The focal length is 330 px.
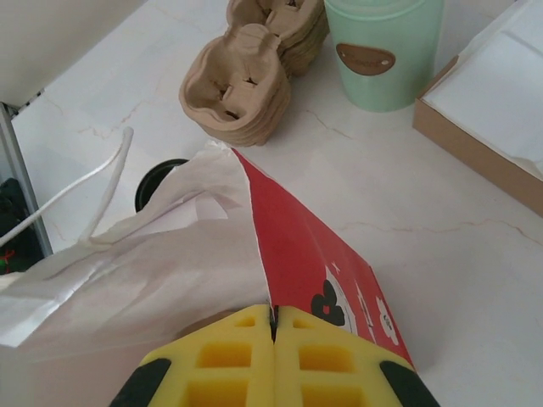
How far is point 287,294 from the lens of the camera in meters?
0.090

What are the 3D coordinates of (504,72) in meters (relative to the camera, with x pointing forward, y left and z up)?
(0.304, -0.216, 0.121)

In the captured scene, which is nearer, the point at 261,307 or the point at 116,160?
the point at 261,307

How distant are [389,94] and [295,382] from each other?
35.1 centimetres

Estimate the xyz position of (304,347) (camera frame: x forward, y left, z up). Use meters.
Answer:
(0.070, -0.007, -0.030)

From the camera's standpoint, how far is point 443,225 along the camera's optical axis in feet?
1.075

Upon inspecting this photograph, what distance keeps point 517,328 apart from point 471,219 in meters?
0.101

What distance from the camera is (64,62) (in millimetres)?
673

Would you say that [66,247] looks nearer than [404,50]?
No

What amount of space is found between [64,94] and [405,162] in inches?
22.98

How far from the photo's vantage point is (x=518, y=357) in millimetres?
278

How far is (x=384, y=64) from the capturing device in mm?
309

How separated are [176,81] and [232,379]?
517mm

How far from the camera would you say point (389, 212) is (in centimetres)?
34.9

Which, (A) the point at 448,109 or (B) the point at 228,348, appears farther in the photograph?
(A) the point at 448,109

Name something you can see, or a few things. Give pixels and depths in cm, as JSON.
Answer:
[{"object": "mint green cup", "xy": [383, 51], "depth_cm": 29.4}]

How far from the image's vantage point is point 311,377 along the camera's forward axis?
0.059 m

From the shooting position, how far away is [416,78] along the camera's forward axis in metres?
0.337
